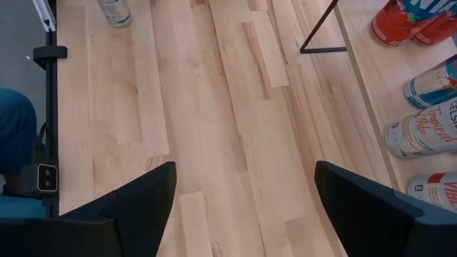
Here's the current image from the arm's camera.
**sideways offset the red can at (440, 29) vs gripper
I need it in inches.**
right by 12.6 in

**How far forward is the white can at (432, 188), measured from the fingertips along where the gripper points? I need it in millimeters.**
about 137 mm

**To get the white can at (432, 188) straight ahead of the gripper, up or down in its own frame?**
down

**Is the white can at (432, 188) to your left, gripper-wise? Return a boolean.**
false

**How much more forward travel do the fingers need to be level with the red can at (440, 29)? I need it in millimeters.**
about 290 mm

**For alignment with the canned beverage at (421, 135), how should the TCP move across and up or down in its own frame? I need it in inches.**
right by 8.8 in, down by 1.9 in

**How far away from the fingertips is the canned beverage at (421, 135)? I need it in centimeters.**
about 27.7 cm

